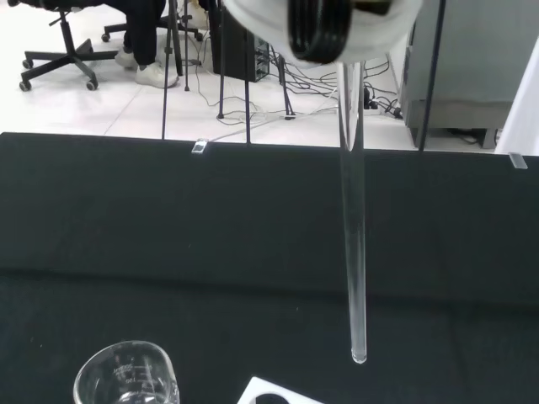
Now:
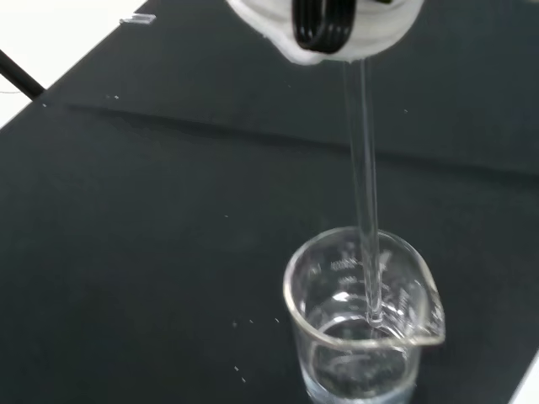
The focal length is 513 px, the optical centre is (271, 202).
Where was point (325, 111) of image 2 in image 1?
[127, 250]
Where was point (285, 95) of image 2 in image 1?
[94, 239]
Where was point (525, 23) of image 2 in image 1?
[275, 176]
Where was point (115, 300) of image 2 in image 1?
out of view
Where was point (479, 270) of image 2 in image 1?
[233, 361]
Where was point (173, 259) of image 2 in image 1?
out of view
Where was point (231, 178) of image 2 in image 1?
[45, 313]
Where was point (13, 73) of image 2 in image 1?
out of view
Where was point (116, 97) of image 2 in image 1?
out of view
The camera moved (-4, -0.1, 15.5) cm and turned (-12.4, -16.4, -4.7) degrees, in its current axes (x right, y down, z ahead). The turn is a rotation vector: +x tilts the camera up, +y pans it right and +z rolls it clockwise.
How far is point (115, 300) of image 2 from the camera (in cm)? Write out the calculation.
In image 1: out of view, so can't triangulate
Depth ≈ 36.7 cm
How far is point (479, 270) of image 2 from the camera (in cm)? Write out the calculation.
In image 1: (233, 361)
Lens distortion: small
Without the rotation = (233, 361) rotated by (12.4, 16.4, 4.7) degrees = (372, 249)
Shift in x = 372 - 479 = -107 px
Pixels from centre = 372 - 271 = 101 px
Depth = (focal length * move right - pixels from centre * move ahead) / shift = (513 * (-4) - 101 * 15.5) / (-107) = (-2052 - 1565.5) / (-107) = -3617.5 / (-107) = 33.8 cm
